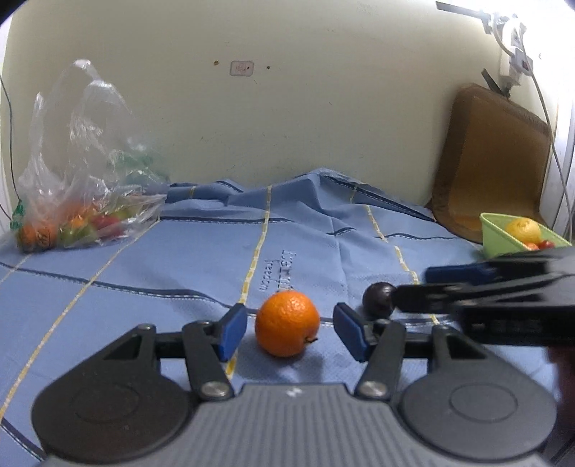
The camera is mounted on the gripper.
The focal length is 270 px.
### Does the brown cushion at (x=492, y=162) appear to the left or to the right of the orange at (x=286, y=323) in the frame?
right

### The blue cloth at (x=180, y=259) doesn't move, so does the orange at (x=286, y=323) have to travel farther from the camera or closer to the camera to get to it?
farther

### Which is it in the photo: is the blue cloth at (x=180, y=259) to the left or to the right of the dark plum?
left

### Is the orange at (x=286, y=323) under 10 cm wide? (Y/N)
Y

